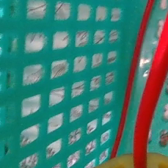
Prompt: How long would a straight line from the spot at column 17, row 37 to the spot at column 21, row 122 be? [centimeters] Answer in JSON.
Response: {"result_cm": 2.7}

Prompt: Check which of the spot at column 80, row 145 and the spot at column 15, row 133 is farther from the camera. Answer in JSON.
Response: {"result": "spot at column 80, row 145"}

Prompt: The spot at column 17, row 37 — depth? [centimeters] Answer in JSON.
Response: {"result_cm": 8.7}

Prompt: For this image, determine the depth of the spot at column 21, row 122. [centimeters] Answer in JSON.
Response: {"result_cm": 9.7}

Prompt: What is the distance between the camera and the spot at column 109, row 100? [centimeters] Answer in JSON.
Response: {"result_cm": 14.8}

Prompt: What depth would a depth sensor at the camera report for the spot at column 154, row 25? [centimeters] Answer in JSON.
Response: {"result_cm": 14.8}

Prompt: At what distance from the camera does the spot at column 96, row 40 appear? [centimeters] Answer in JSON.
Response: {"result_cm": 12.7}

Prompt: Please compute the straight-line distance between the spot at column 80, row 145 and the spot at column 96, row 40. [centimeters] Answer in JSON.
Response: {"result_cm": 4.7}

